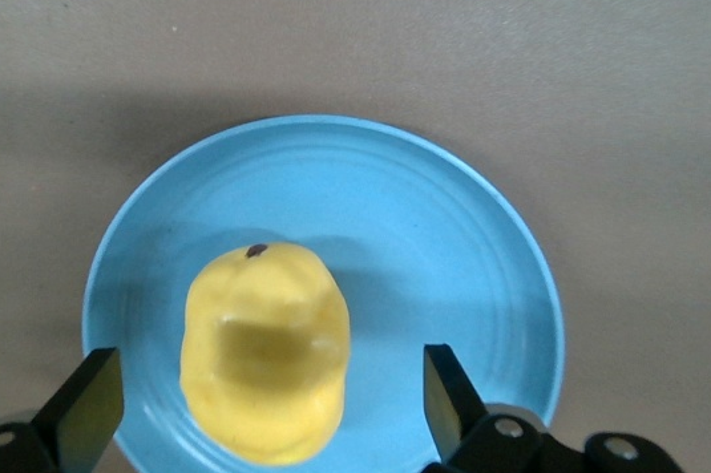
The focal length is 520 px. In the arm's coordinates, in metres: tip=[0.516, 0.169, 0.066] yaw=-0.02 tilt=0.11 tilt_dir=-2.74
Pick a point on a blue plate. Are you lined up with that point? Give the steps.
Blue plate: pixel (435, 263)
Where the gripper would land: (280, 340)
Gap right in the image ≈ 0.059 m
Gap up in the image ≈ 0.013 m
Image right, in the arm's axes = (cos(yaw), sin(yaw)) = (cos(-0.02), sin(-0.02)) = (1.000, -0.020)
Image up, in the arm's axes = (-sin(yaw), cos(yaw)) = (0.020, 1.000)
Move = gap right × image right + gap up × image up = 0.059 × (1.000, -0.020) + 0.013 × (0.020, 1.000) = (0.059, 0.012) m
Target = tip + move = (0.516, 0.169) + (0.059, 0.012) = (0.575, 0.181) m
Length of the move = √(0.059² + 0.012²) = 0.060 m
Lined up (within 0.02 m)? 0.060 ≥ 0.02, so no
